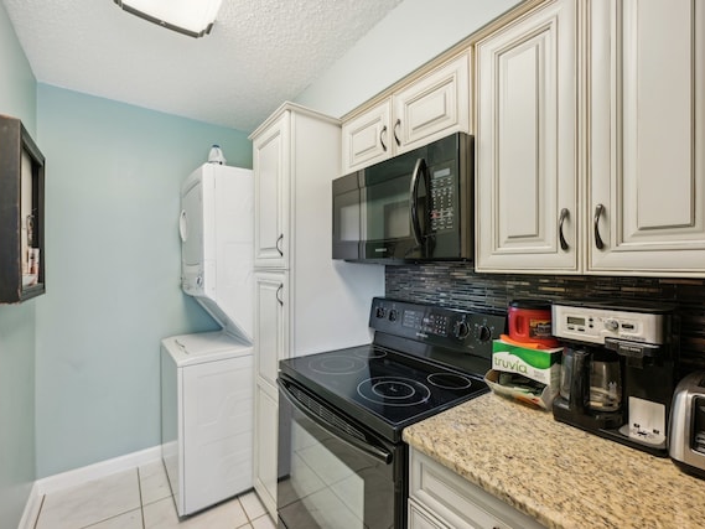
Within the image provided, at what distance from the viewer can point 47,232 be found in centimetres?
207

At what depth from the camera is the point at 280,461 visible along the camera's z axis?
5.00 feet

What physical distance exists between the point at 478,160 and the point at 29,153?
1957 mm

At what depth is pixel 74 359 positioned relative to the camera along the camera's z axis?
2.15m

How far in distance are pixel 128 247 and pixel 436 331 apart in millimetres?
2148

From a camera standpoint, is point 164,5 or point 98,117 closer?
point 164,5

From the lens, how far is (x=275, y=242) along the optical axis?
1737 mm

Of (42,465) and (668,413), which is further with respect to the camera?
(42,465)

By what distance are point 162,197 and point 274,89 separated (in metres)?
1.12

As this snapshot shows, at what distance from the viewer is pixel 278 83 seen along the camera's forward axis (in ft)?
7.16

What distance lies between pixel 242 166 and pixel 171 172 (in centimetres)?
57

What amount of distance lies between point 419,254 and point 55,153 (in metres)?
2.40

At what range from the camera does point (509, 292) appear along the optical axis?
1.35 metres

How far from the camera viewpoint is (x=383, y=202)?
4.62 feet

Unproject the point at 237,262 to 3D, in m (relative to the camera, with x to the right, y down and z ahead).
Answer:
(-0.71, -0.02, 2.04)

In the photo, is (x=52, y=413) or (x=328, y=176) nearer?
(x=328, y=176)

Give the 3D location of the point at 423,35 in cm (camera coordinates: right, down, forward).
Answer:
(32, -104, 153)

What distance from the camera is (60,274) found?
6.91 ft

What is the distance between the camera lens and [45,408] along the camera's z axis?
206 centimetres

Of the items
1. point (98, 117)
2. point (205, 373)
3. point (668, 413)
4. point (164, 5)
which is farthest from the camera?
point (98, 117)

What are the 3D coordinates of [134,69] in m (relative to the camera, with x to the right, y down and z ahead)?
(-1.28, -1.14, 1.94)

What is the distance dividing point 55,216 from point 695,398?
3018 mm

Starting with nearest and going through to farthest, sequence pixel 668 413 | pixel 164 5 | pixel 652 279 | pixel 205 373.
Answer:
pixel 668 413 < pixel 652 279 < pixel 164 5 < pixel 205 373
